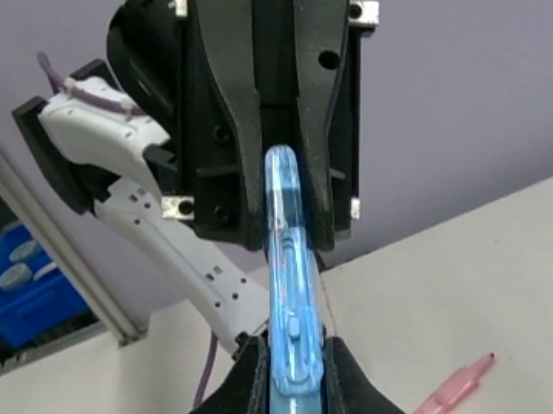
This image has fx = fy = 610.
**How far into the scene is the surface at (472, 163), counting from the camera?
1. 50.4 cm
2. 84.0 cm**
2. 84.0 cm

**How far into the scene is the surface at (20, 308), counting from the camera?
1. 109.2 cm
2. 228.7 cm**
1. 109.2 cm

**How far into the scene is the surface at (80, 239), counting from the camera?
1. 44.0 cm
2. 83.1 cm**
2. 83.1 cm

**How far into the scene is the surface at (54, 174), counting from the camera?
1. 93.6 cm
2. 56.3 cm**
2. 56.3 cm

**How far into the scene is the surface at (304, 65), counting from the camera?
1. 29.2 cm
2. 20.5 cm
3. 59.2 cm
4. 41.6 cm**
2. 20.5 cm

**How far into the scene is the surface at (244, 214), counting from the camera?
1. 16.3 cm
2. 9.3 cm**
1. 16.3 cm

